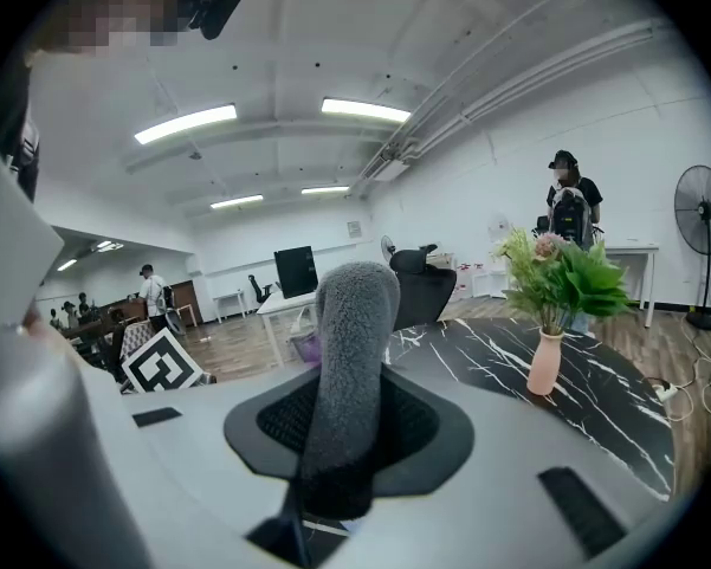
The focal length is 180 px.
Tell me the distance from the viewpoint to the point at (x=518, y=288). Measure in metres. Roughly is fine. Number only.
0.3
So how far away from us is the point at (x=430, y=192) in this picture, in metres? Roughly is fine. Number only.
3.3
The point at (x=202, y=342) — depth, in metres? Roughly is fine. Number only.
3.0
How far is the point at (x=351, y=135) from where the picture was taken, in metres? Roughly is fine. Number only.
2.7
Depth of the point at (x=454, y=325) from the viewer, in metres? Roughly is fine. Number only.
0.6
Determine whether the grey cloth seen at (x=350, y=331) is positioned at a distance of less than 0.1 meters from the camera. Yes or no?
yes
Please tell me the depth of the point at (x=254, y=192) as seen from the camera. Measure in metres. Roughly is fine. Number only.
3.8
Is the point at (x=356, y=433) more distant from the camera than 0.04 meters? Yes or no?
yes
